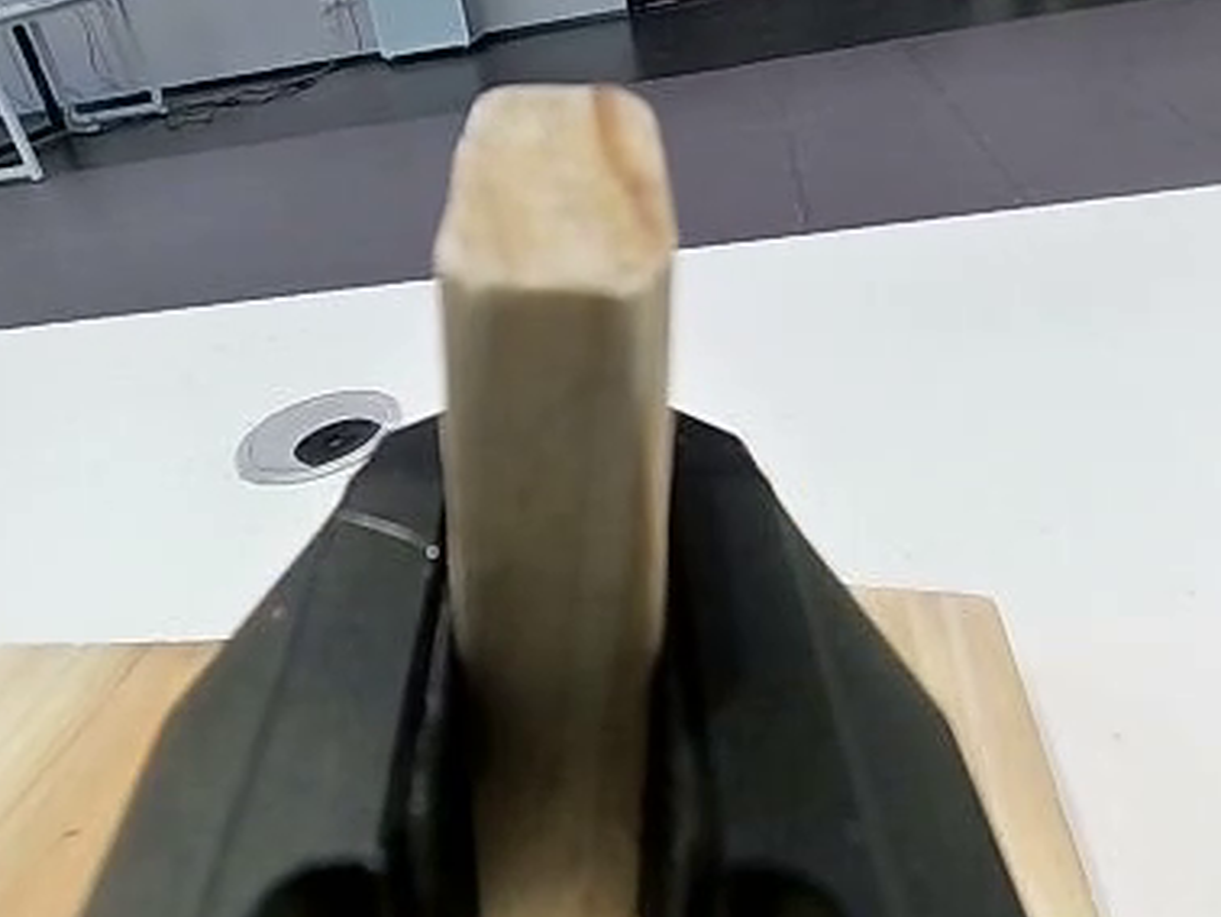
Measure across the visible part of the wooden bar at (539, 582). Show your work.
True span ≈ 1.3 cm
Edge pixels: (450, 582), (663, 582)
Span in pixels = 663 - 450 = 213 px
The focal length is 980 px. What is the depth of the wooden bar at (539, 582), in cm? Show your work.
Depth = focal length × true span / span in pixels = 980 × 1.3 / 213 = 6.0 cm
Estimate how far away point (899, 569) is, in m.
0.207
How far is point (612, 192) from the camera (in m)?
0.062
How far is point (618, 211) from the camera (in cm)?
6.0
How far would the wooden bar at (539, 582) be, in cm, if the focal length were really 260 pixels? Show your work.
Depth = focal length × true span / span in pixels = 260 × 1.3 / 213 = 1.6 cm
